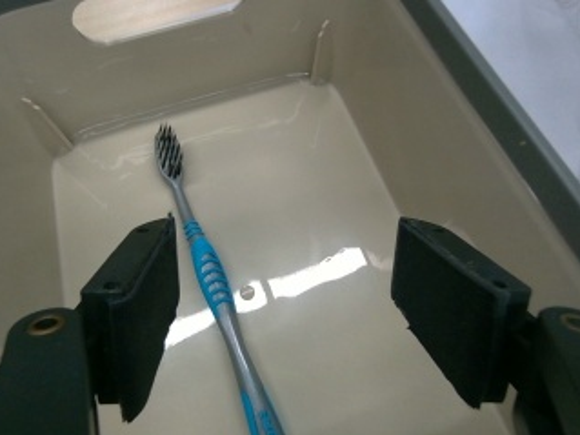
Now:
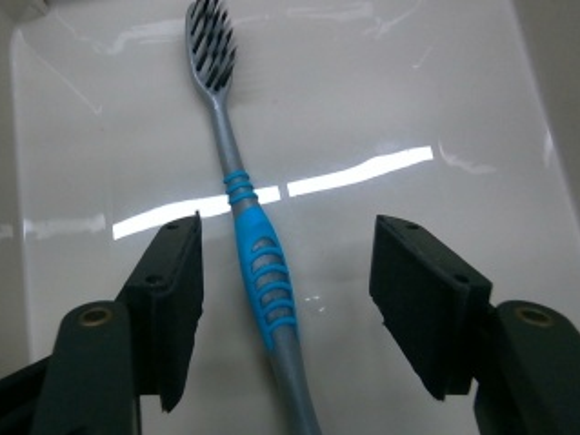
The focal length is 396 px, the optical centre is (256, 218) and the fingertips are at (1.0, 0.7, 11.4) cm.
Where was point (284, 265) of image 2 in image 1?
[221, 267]
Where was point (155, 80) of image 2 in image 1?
[139, 179]
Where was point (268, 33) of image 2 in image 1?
[204, 144]
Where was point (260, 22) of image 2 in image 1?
[200, 139]
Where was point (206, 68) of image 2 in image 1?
[167, 166]
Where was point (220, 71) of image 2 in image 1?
[175, 166]
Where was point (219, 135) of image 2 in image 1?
[178, 202]
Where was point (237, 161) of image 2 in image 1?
[190, 215]
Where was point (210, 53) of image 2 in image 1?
[168, 158]
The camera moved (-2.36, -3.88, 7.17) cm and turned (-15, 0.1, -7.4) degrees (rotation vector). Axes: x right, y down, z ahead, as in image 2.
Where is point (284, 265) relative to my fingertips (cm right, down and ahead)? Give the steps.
Match in image 1: (221, 267)
Lens distortion: small
With the camera's turn undone = (221, 267) rotated by (15, -0.1, 7.4) degrees = (221, 158)
Disparity in y = 158 - 265 = -107 px
Pixels from centre = 158 - 218 = -60 px
Depth = (focal length * move down - pixels from centre * move ahead) / disparity = (396 * (-3.88) - (-60) * 7.17) / (-107) = (-1536.48 - (-430.2)) / (-107) = -1106.28 / (-107) = 10.3 cm
Right of the camera = (x - centre x) * depth / focal length = (284 - 256) * 10.3 / 396 = 0.7 cm
Down from the camera = (y - centre y) * depth / focal length = (265 - 218) * 10.3 / 396 = 1.2 cm
Offset = (right, down, depth) - fingertips = (0.7, 1.2, 10.3) - (1.0, 0.7, 11.4) = (-0.3, 0.5, -1.1) cm
Between the fingers? yes
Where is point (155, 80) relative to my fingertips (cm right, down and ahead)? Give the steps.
Match in image 1: (139, 179)
Lens distortion: small
With the camera's turn undone = (139, 179) rotated by (15, -0.1, 7.4) degrees = (144, 53)
Disparity in y = 53 - 80 = -27 px
Pixels from centre = 53 - 218 = -165 px
Depth = (focal length * move down - pixels from centre * move ahead) / disparity = (396 * (-3.88) - (-165) * 7.17) / (-27) = (-1536.48 - (-1183.05)) / (-27) = -353.43 / (-27) = 13.1 cm
Right of the camera = (x - centre x) * depth / focal length = (155 - 256) * 13.1 / 396 = -3.3 cm
Down from the camera = (y - centre y) * depth / focal length = (80 - 218) * 13.1 / 396 = -4.6 cm
Offset = (right, down, depth) - fingertips = (-3.3, -4.6, 13.1) - (1.0, 0.7, 11.4) = (-4.3, -5.3, 1.7) cm
Between the fingers? no
